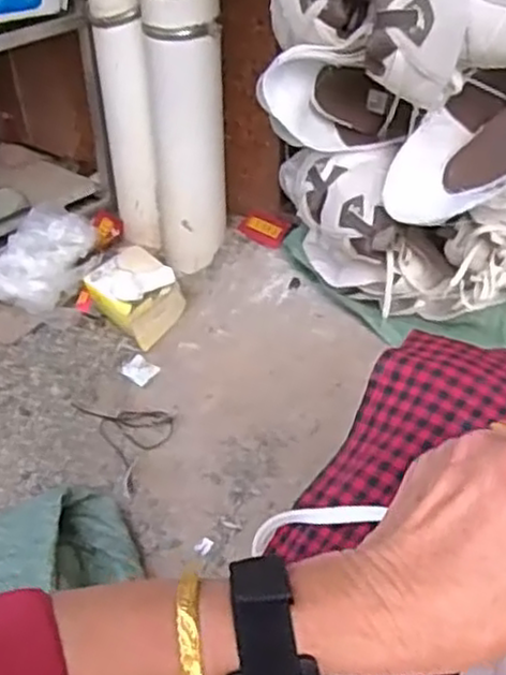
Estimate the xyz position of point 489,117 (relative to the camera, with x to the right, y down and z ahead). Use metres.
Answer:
(0.269, -0.253, 0.892)

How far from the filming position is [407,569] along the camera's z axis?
11.40 inches

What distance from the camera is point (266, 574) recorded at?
0.985 feet

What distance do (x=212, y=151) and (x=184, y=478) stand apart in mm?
508

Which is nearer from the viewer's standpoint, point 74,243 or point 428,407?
point 428,407

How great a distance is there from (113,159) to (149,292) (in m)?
0.280

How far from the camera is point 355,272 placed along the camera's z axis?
40.48 inches

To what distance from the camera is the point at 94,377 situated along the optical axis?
44.88 inches

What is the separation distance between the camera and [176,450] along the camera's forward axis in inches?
39.82

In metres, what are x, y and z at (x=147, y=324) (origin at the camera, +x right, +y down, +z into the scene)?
(-0.165, -0.020, 1.149)

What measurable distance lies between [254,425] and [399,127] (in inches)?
16.27

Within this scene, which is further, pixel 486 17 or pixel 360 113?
pixel 360 113

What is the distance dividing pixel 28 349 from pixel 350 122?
59.6 centimetres

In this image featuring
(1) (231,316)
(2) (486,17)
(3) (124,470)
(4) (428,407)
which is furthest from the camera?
(1) (231,316)

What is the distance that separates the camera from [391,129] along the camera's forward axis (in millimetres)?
930

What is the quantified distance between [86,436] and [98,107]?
54.9 centimetres

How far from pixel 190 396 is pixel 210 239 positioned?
0.302m

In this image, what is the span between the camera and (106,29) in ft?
3.621

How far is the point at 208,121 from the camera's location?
1132 millimetres

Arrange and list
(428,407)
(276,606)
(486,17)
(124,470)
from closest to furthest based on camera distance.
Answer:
(276,606) < (428,407) < (486,17) < (124,470)

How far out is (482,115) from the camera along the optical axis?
2.938 feet

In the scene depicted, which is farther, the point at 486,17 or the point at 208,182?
the point at 208,182

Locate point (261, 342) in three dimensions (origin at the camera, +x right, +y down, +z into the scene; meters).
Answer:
(0.009, 0.007, 1.074)
